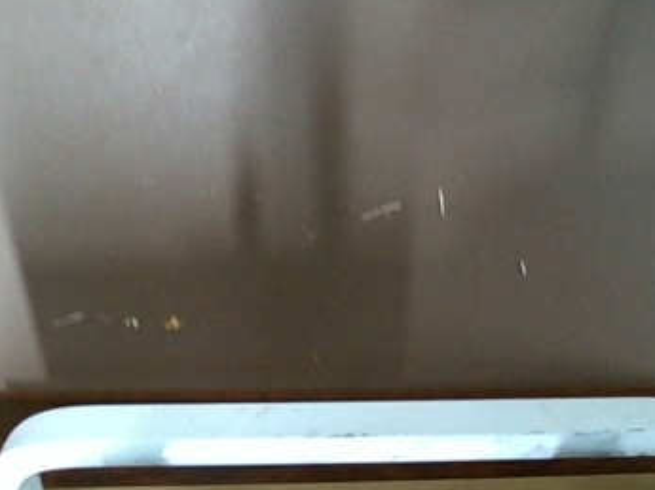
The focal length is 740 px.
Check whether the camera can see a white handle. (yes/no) yes
